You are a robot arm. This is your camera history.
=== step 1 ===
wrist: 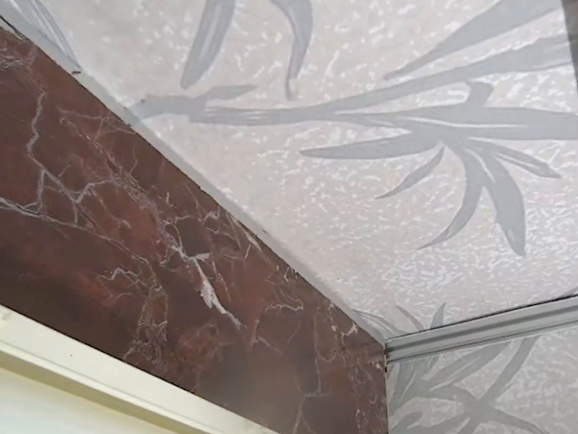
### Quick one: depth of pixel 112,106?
Around 52.4cm

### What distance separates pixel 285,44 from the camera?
Around 50.0cm

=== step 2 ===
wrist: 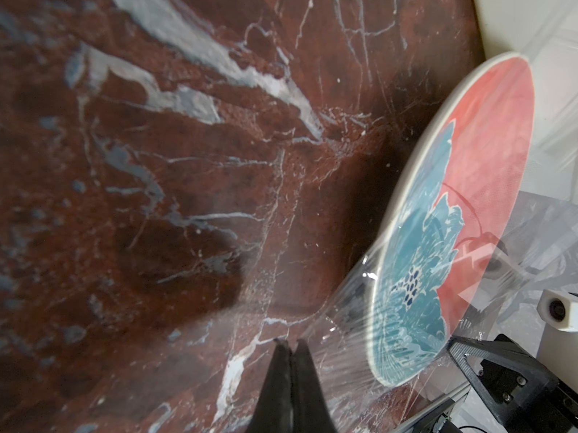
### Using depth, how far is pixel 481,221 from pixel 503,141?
Around 6.8cm

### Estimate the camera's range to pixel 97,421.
Around 8.5cm

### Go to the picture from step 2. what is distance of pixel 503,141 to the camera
Around 17.4cm

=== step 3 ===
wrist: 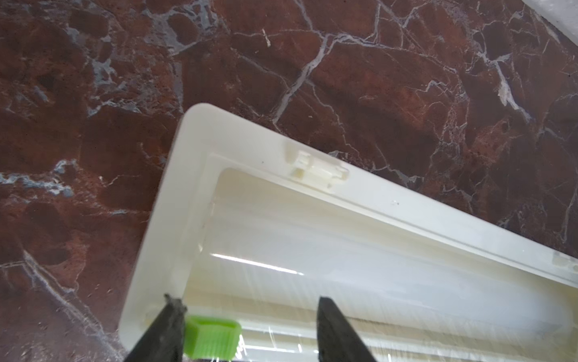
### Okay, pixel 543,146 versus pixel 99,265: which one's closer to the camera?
Pixel 99,265

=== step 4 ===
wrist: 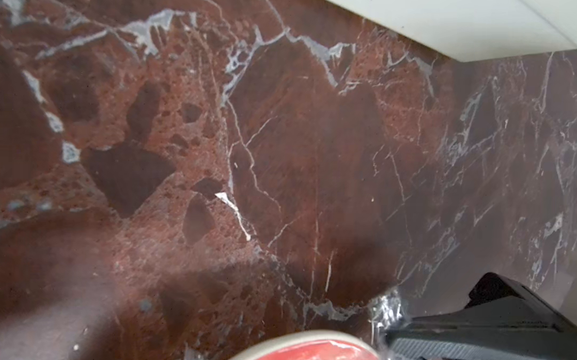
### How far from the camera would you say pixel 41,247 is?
Around 9.6cm

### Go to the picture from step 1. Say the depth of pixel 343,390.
Around 72.2cm

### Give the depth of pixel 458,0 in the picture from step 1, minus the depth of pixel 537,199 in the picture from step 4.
6.6cm

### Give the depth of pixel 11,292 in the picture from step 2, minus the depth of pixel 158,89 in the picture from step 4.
-5.7cm

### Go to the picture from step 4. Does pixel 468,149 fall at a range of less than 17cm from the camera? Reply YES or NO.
NO

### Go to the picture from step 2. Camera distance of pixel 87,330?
Around 7.6cm

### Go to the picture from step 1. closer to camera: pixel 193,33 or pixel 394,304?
Pixel 193,33

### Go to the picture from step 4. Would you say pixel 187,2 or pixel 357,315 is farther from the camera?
Pixel 357,315

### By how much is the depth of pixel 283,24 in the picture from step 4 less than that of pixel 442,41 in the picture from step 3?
11.6cm

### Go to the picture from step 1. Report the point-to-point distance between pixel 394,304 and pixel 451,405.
Around 19.2cm

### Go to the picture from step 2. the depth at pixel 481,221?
Around 21.1cm

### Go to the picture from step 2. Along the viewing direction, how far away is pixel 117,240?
Around 7.3cm

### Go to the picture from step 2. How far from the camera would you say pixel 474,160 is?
Around 17.1cm

